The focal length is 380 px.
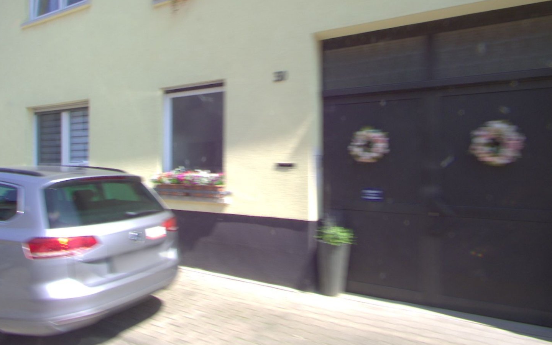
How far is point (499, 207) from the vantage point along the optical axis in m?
3.94

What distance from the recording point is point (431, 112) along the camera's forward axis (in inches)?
165

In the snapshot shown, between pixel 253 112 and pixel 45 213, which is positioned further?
pixel 253 112

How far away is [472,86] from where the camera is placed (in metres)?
3.99

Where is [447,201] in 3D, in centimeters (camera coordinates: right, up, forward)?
(179, -29, 416)

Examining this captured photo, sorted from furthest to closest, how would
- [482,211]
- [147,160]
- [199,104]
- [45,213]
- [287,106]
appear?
[199,104] → [147,160] → [287,106] → [482,211] → [45,213]

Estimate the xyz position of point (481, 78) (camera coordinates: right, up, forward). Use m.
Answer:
(2.04, 0.91, 3.93)

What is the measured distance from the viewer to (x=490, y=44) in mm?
4264

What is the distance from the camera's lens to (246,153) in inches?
195

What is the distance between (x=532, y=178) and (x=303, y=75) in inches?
98.4

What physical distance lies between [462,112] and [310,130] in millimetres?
1584

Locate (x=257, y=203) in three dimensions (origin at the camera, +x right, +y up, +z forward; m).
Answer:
(-0.24, -0.38, 4.85)

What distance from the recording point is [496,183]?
396 cm

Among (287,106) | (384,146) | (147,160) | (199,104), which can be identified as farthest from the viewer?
(199,104)

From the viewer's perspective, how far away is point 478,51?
478 centimetres

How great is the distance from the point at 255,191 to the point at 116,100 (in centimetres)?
300

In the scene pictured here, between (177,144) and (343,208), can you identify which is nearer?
(343,208)

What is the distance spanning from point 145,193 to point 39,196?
108 cm

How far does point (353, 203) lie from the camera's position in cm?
454

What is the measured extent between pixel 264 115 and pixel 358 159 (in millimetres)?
1278

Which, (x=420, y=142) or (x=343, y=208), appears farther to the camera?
(x=343, y=208)

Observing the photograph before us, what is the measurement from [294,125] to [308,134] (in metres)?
0.22

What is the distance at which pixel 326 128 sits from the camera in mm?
4677
